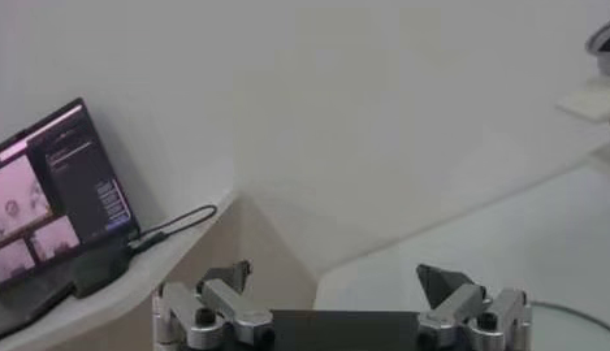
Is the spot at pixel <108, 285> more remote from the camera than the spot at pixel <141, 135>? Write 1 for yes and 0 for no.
0
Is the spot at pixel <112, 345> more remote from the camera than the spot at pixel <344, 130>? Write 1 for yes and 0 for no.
1
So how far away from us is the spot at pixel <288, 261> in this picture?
Its depth is about 75cm.
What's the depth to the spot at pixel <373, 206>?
Approximately 70cm.
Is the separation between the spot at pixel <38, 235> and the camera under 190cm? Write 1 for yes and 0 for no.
1
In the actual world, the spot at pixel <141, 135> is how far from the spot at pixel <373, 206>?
roughly 41cm
